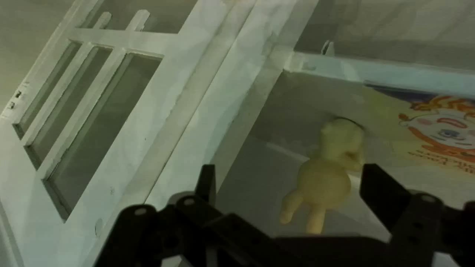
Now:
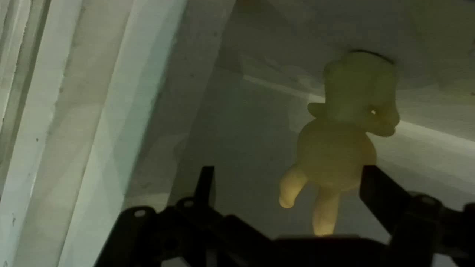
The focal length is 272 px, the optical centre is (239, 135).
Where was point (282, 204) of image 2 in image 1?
[281, 221]
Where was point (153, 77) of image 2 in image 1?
[230, 111]
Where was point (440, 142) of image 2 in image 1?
hidden
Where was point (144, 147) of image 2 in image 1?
[219, 149]
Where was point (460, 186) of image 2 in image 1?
hidden
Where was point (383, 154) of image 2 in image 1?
[358, 210]
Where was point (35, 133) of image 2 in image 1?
[144, 136]
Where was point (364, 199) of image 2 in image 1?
on the gripper
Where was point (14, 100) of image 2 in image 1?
[91, 121]
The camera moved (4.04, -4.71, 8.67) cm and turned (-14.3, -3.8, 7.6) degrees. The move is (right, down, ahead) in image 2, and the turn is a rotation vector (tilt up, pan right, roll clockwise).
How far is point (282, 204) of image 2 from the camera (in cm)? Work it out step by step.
Match in image 1: (281, 221)
Lens distortion: small
Corrected for the turn = (281, 221) rotated by (14.3, 3.8, -7.6) degrees = (304, 144)
Parallax in y = 144 - 204 = -60 px
Pixels from centre = 144 - 135 = 9 px
Depth = (focal length * move down - pixels from centre * move ahead) / parallax = (272 * (-4.71) - 9 * 8.67) / (-60) = (-1281.12 - 78.03) / (-60) = -1359.15 / (-60) = 22.7 cm
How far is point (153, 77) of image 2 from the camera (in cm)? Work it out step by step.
Match in image 1: (230, 111)
Lens distortion: small
Corrected for the turn = (230, 111) rotated by (14.3, 3.8, -7.6) degrees = (240, 40)
Parallax in x = 240 - 153 = 87 px
Pixels from centre = 240 - 239 = 1 px
Depth = (focal length * move right - pixels from centre * move ahead) / parallax = (272 * 4.04 - 1 * 8.67) / 87 = (1098.88 - 8.67) / 87 = 1090.21 / 87 = 12.5 cm
